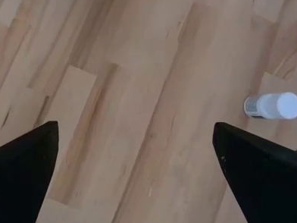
- Relative to my gripper, is the small bottle at (273, 106) on the left or the right? Reply in plain English.
- Right for the small bottle at (273, 106).
- What is the forward (approach-axis) distance from the jaw tips to the small bottle at (273, 106)? (Unit: centimetres) Reply in plain English.
- Looks like 18.8 cm.
